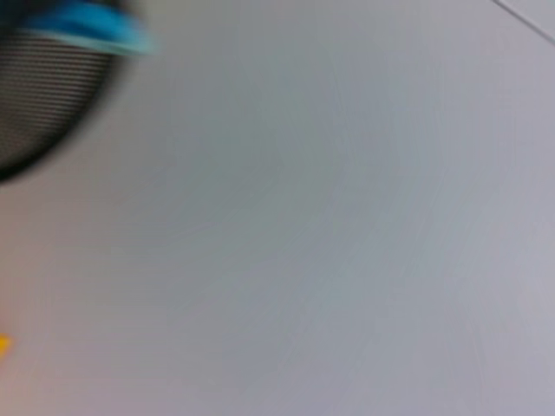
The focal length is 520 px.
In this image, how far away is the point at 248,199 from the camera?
0.308 meters

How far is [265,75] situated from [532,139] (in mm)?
181

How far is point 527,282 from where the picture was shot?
0.328m

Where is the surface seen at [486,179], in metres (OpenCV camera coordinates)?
(0.130, -0.019, 0.339)

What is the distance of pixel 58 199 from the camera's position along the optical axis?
29.1 cm

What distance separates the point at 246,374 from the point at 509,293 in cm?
16.7

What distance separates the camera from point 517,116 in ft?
1.164

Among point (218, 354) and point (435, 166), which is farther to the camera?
point (435, 166)

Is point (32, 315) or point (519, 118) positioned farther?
point (519, 118)

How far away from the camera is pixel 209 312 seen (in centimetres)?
28.8

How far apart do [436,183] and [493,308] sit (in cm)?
8.3

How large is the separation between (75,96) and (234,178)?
4.51 inches

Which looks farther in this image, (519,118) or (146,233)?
(519,118)

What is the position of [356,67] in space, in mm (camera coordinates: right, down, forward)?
(48, -93, 344)

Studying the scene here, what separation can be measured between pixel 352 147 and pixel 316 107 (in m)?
0.034

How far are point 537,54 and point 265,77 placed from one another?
0.641 feet

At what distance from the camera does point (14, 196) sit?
11.33 inches

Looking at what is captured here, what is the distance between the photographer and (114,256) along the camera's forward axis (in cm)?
28.8

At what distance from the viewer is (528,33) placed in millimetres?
376

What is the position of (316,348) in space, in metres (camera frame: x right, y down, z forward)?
(0.018, 0.078, 0.293)

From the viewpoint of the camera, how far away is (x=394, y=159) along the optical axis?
0.332 m
